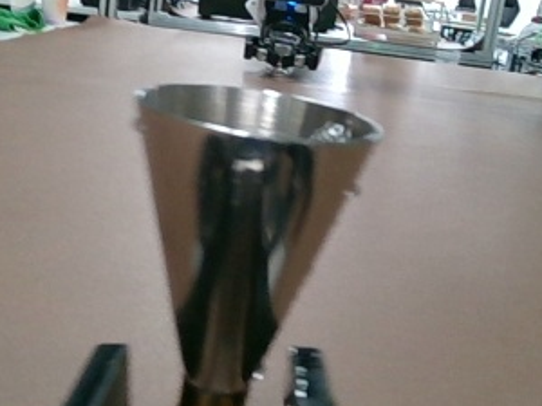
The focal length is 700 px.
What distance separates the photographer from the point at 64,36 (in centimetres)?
127.8

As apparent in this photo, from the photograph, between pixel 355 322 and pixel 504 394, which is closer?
pixel 504 394

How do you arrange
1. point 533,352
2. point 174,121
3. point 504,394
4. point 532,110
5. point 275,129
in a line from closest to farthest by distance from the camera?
point 174,121
point 275,129
point 504,394
point 533,352
point 532,110

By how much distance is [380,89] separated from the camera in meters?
1.121

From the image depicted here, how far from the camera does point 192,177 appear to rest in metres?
0.118

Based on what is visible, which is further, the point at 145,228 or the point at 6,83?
the point at 6,83

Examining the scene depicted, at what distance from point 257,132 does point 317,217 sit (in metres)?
0.033

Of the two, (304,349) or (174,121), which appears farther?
(304,349)

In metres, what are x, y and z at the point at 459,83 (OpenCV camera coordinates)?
(0.366, -0.232, 1.354)

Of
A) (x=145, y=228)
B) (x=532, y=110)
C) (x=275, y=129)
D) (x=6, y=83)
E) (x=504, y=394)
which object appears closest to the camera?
(x=275, y=129)

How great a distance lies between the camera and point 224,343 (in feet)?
0.433

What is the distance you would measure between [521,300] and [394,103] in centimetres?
64.6

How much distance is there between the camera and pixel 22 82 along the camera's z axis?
79.4 cm

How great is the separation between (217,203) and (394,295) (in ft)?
0.838

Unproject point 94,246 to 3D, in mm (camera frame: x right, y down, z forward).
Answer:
(-92, 22, 365)

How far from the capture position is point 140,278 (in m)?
0.337

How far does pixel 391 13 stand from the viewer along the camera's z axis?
2.659 metres

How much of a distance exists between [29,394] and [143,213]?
0.193 metres

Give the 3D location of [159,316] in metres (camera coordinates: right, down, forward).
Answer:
(-0.048, 0.048, 0.304)

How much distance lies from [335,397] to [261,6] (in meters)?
0.931

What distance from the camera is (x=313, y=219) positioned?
12.5cm

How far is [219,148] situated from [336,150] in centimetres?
2.1

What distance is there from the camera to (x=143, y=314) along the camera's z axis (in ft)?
0.996
